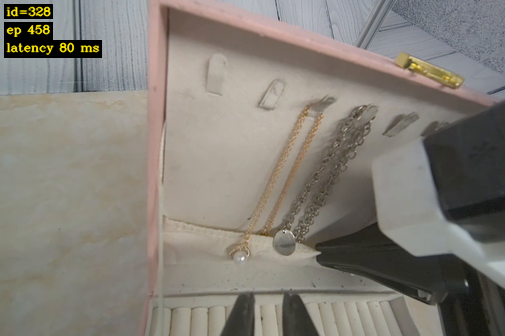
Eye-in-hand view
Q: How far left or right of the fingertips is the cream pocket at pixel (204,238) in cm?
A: left 3.9
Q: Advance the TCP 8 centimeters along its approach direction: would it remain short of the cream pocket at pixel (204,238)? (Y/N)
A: N.
